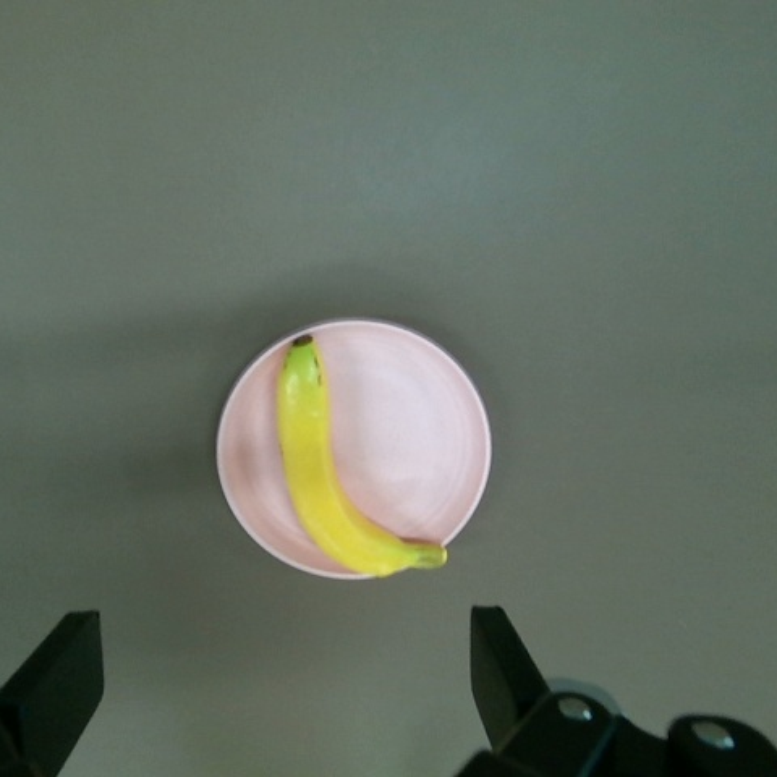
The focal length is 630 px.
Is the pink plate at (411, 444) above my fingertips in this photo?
Yep.
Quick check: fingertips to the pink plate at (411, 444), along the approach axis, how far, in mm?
307
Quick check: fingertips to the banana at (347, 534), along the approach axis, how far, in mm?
287
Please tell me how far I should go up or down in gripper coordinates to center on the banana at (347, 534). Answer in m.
down: 0.079
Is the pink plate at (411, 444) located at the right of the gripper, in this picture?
Yep.
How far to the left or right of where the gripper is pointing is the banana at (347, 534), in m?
right: 0.028
